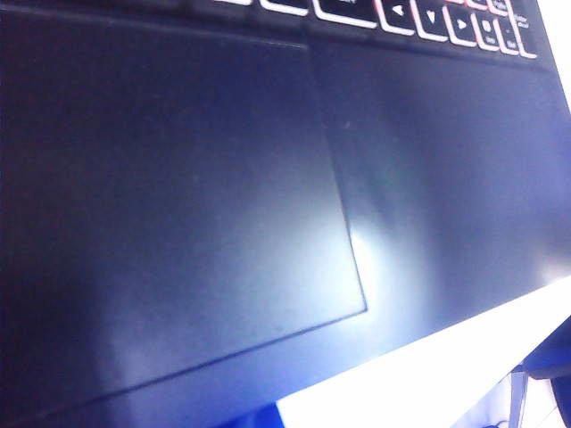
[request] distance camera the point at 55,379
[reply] approx. 2.6 inches
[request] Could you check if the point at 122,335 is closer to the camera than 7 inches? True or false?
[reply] true
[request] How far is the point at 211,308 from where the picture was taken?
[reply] approx. 3.1 inches
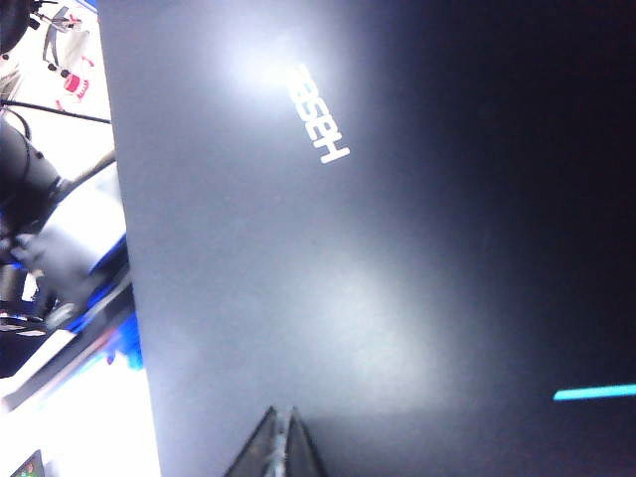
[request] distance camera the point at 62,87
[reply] approx. 37.2 inches
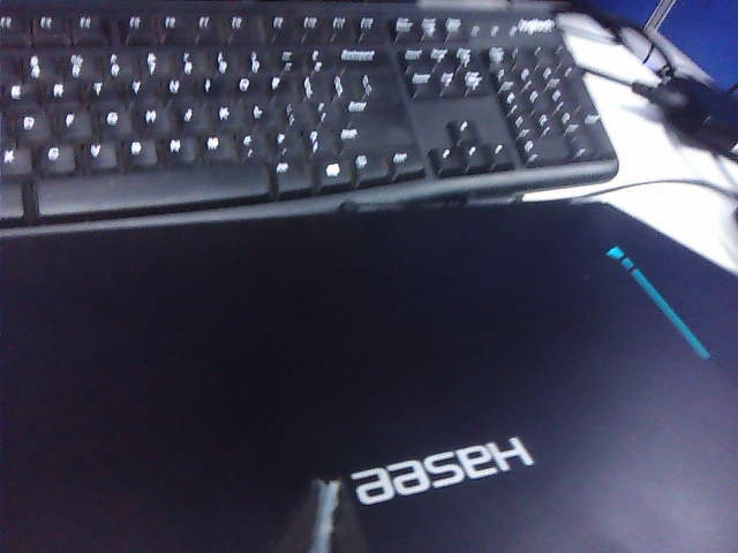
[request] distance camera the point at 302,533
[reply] approx. 3.2 inches
